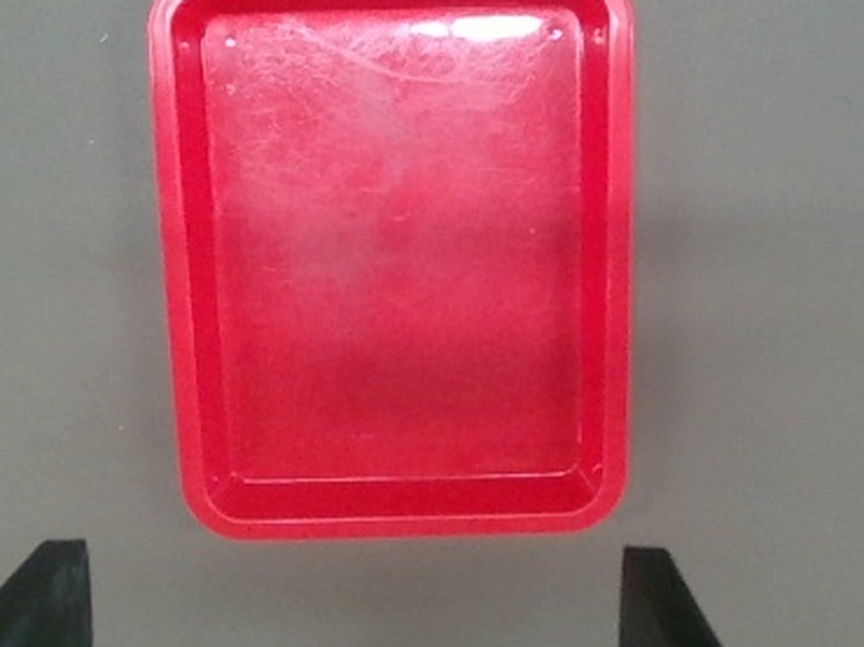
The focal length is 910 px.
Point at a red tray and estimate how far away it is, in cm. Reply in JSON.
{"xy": [395, 141], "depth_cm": 52.9}
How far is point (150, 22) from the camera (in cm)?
48.8
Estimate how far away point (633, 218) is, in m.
0.54
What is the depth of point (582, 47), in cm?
51.7
